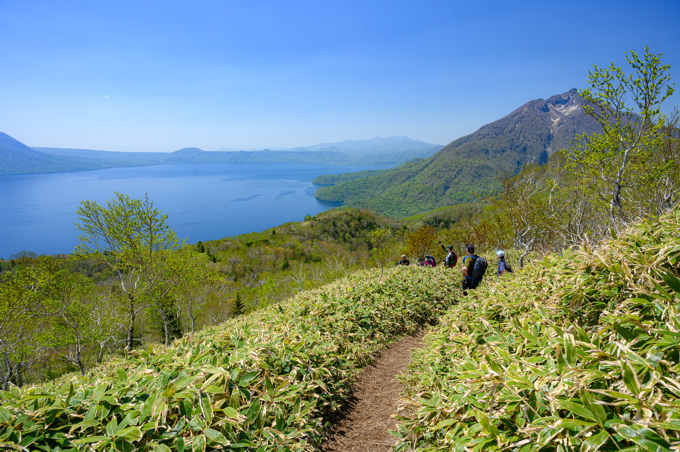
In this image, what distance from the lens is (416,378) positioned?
375 cm

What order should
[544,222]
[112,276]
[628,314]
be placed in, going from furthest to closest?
[112,276] > [544,222] > [628,314]

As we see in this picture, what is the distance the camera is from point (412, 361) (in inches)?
173

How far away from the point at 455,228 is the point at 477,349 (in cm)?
2600

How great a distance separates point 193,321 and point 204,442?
16537mm

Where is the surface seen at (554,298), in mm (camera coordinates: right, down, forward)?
(1969, 669, 2561)

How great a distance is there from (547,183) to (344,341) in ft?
45.2

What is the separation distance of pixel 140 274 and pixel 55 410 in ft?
75.7

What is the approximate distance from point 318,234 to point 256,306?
159 feet

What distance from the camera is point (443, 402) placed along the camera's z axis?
2.50 meters

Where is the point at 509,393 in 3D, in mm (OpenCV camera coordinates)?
(1106, 1098, 1827)

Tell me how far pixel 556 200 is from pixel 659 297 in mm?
14598

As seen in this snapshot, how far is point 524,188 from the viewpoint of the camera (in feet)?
40.3

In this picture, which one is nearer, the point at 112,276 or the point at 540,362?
the point at 540,362

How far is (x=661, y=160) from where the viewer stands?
9.49 metres

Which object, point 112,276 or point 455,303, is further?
point 112,276

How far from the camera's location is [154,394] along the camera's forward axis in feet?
7.40

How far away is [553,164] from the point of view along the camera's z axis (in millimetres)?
29703

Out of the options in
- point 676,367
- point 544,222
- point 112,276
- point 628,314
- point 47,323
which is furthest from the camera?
point 112,276

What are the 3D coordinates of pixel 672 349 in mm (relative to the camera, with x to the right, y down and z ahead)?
(1759, 655, 1479)

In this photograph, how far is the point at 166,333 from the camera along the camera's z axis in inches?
620

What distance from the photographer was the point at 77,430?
2.03 metres
